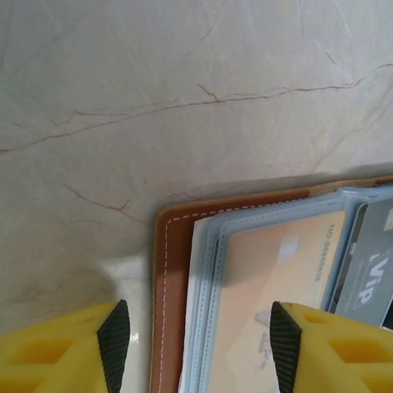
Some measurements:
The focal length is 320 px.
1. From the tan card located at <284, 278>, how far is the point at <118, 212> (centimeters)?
6.6 cm
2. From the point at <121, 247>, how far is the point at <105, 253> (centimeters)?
0.5 cm
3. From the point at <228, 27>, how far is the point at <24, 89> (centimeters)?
5.1 cm
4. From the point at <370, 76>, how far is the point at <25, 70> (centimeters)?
11.3 cm
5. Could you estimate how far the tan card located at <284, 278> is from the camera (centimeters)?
11.6 cm
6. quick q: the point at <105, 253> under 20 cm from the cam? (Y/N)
Y
